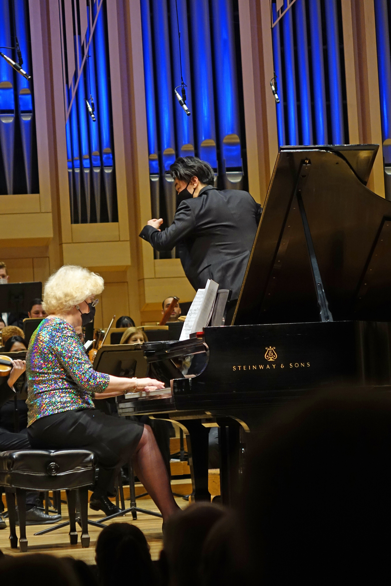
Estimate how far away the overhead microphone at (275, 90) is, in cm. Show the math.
Opposite edges: (274, 72), (278, 103)
Actual size across the line of sight ≈ 24.5 cm
Size in the image = √((278 - 274)² + (103 - 72)²) = 31 px
Focal length ≈ 2330 px
Distance = focal length · actual size / size in the image = 2330 · 24.5 / 31 = 1841.5 cm
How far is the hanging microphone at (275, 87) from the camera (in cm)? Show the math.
Opposite edges: (274, 71), (278, 103)
Actual size across the line of sight ≈ 25.2 cm
Size in the image = √((278 - 274)² + (103 - 71)²) = 32 px
Distance = focal length · actual size / size in the image = 2330 · 25.2 / 32 = 1834.9 cm
